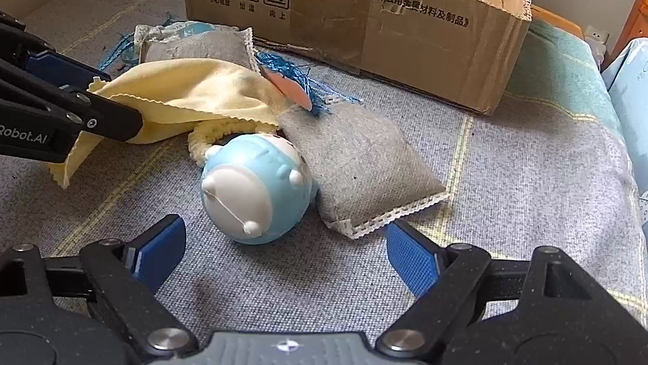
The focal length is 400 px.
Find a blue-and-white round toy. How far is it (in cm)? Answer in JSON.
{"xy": [257, 185], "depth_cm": 14.9}
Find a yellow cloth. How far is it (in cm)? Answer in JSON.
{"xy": [177, 93], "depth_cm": 21.2}
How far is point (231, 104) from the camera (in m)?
0.211
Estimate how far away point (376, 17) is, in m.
0.237
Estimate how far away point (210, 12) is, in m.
0.298
